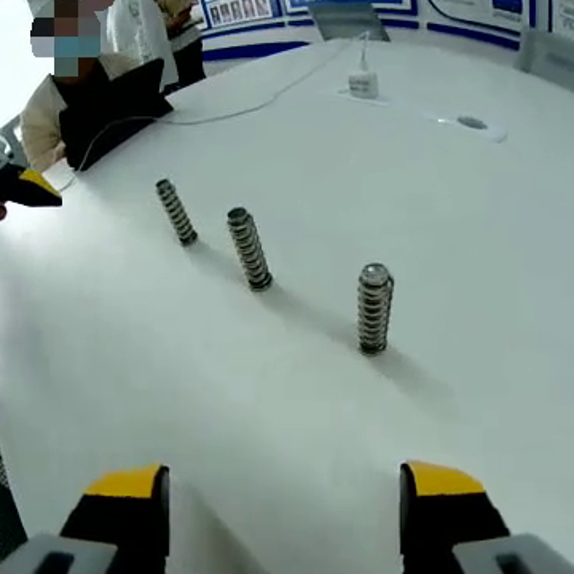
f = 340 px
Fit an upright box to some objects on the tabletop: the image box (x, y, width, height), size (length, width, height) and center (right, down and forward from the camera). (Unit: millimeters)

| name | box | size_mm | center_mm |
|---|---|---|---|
| metal spring | [357, 263, 37, 93] | [14, 12, 57] | [42, 14, 156] |

